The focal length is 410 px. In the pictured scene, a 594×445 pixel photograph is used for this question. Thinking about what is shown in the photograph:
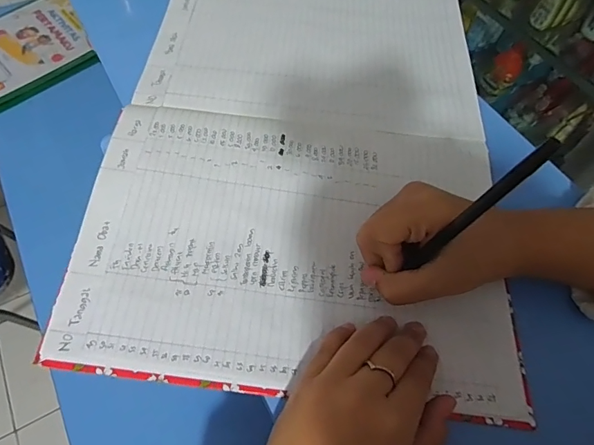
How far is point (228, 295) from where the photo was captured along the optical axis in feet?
0.914

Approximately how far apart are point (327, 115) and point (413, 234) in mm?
150

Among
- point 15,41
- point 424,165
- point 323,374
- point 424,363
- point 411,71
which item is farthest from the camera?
point 15,41

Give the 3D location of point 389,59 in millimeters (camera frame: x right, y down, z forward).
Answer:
(87, -157, 395)

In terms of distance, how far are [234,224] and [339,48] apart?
0.703ft

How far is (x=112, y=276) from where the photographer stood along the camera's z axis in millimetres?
274

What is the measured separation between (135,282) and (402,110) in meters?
0.259

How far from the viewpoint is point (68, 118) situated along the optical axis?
791 mm

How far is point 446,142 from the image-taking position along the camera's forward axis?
34.7 centimetres

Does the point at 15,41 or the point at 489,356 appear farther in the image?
the point at 15,41

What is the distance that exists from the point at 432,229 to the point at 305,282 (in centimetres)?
9.3

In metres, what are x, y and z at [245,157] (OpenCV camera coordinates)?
(-0.042, -0.051, 0.318)

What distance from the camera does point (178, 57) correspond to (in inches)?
14.67

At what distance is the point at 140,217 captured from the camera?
11.47 inches

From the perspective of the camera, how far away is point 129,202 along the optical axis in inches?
11.55

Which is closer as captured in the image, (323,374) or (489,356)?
(323,374)

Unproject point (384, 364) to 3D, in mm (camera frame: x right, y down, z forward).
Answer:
(47, 77, 232)

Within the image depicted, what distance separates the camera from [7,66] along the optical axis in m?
0.794

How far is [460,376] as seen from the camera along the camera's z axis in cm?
27.3

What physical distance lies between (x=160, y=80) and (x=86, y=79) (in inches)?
21.99

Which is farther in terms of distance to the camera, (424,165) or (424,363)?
(424,165)

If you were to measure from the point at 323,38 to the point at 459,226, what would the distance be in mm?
251

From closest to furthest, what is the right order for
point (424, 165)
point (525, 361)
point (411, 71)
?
point (525, 361), point (424, 165), point (411, 71)
